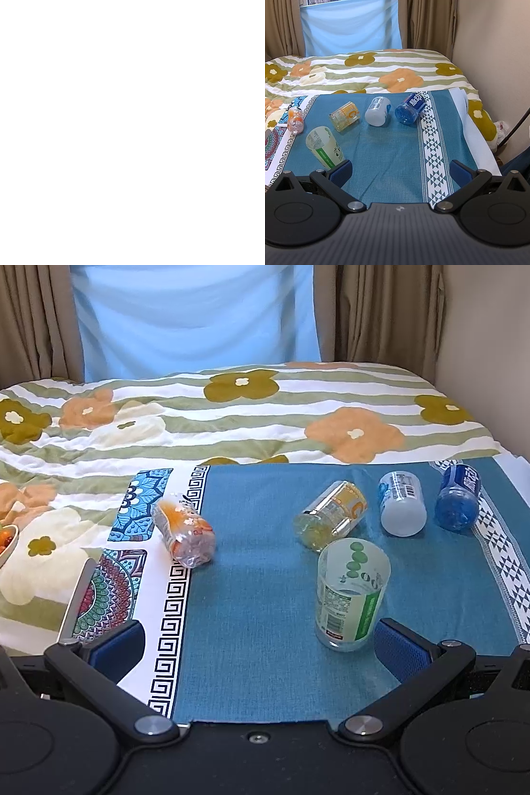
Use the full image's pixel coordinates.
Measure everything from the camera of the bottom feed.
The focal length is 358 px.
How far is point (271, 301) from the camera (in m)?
1.384
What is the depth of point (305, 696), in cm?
32.7
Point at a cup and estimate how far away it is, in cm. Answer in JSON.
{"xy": [351, 594], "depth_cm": 28.3}
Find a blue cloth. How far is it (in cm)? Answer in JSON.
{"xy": [266, 592], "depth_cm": 41.5}
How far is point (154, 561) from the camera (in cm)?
45.7
